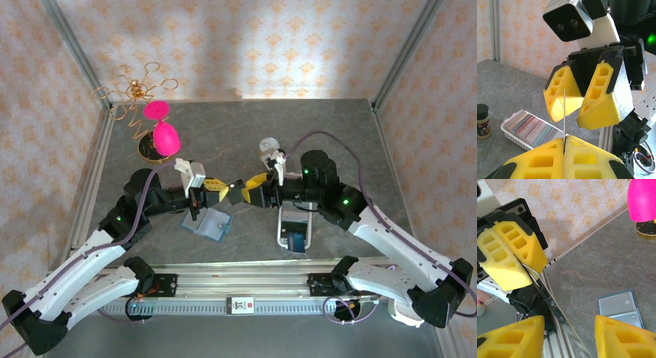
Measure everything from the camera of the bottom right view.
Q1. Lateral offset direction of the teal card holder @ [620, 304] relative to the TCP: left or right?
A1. right

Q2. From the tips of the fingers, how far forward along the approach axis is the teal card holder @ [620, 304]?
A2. approx. 24.8 cm

